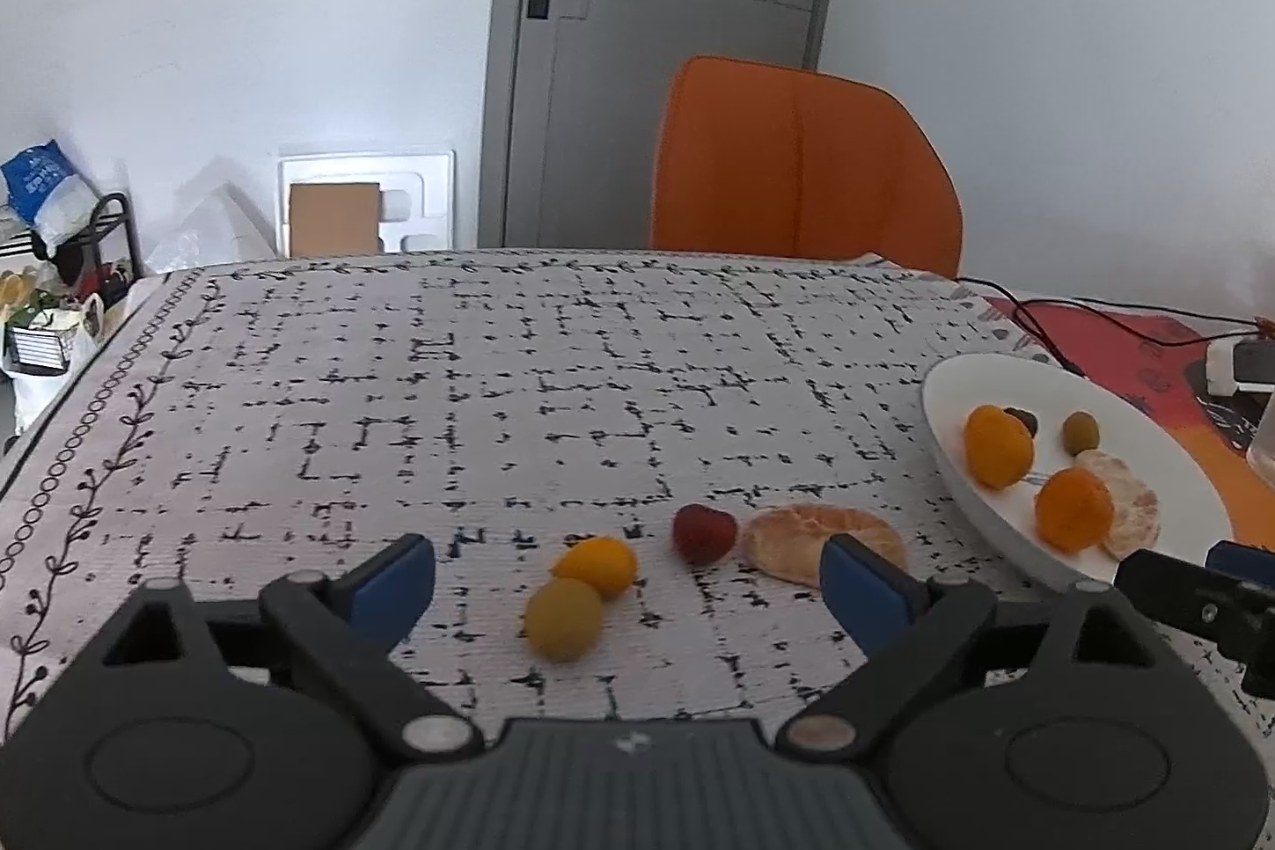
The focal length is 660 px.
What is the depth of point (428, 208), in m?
1.609
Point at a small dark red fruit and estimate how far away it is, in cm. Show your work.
Location: (703, 531)
Endpoints: (673, 526), (732, 546)
Apparent span = sqrt((732 - 673)^2 + (546 - 526)^2) = 62 px
True span ≈ 2.4 cm
Depth = focal length * true span / apparent span = 660 * 2.4 / 62 = 25.5 cm
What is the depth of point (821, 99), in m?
0.810
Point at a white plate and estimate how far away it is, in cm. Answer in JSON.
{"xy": [967, 381], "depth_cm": 34.8}
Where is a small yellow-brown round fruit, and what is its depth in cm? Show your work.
Location: (566, 607)
Endpoints: (523, 620), (602, 620)
Apparent span = 602 - 523 = 79 px
True span ≈ 2.6 cm
Depth = focal length * true span / apparent span = 660 * 2.6 / 79 = 21.7 cm
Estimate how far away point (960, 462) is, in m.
0.300
